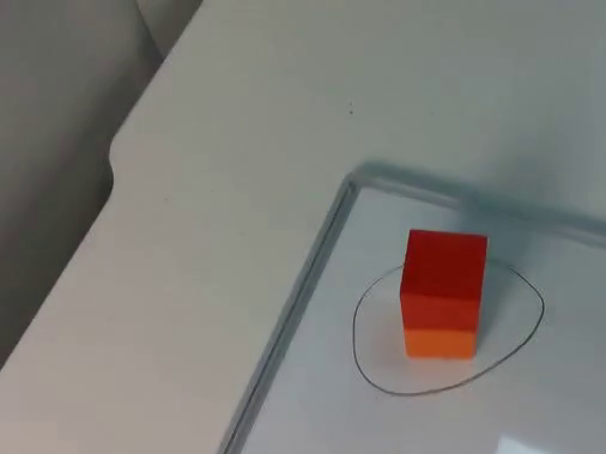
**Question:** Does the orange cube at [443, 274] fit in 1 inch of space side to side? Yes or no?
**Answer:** no

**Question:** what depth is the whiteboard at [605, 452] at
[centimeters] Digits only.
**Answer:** 50

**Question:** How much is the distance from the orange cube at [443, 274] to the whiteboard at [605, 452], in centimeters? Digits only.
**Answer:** 17

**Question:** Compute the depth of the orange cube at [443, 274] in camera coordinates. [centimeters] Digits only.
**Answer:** 45

